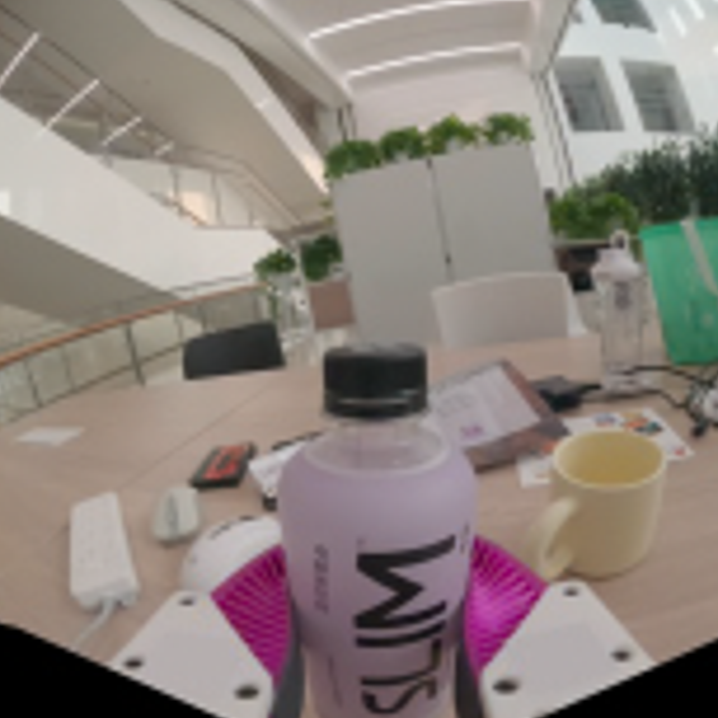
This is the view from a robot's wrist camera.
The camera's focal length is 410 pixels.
Roughly how far is the green bag located at 687,288 from the white power strip located at 105,551 in the actual scene in millimeters? Leave out the unit. -> 910
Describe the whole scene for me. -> A lilac bottle stands up close between magenta gripper fingers, over a light wooden table holding a yellow mug, a power strip, a mouse, papers and cables. Behind the table are a dark chair, a white chair and tall grey cabinets topped with green plants. The surroundings look like a bright office atrium with white walls and a railing.
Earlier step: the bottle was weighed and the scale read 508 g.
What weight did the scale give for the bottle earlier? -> The scale read 508 g.
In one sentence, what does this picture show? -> A gripper with magenta ribbed fingers is at a lilac bottle with a black cap, above a cluttered wooden table in a bright, modern indoor space.
How much extra distance from the camera does point 175,443 have compared with the white power strip located at 105,551 in millimeters? Leave out the unit. -> 411
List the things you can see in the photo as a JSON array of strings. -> ["lilac bottle with black cap", "pale yellow mug", "white power strip", "computer mouse", "black and red object", "papers", "black cables", "clear bottle", "green bag or bin", "dark chair", "white chair", "grey cabinets", "green plants", "wooden table", "gripper fingers"]
